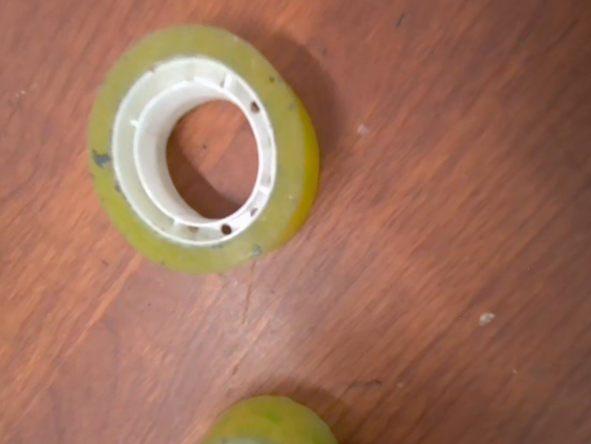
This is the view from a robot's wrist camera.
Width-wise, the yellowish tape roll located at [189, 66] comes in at 48 millimeters.
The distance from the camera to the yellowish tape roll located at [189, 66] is 76 millimeters.
